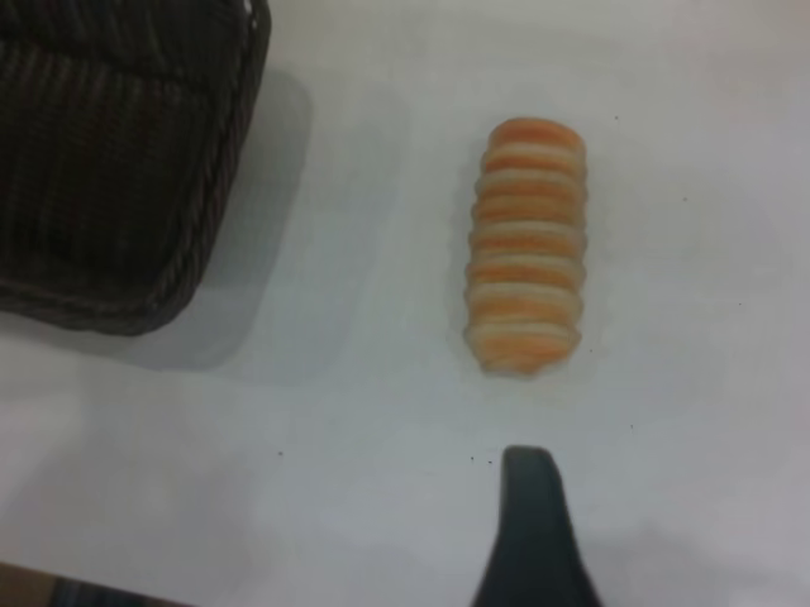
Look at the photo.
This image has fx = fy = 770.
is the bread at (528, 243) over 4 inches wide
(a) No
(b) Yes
(a) No
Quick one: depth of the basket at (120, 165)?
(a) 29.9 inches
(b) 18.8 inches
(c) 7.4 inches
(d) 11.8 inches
(b) 18.8 inches
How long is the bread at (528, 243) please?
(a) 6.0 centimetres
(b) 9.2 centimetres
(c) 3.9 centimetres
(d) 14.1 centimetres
(d) 14.1 centimetres
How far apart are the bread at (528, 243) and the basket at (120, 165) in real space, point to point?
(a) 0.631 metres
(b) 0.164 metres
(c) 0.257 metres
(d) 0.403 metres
(c) 0.257 metres
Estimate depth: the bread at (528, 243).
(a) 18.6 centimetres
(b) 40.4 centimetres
(b) 40.4 centimetres
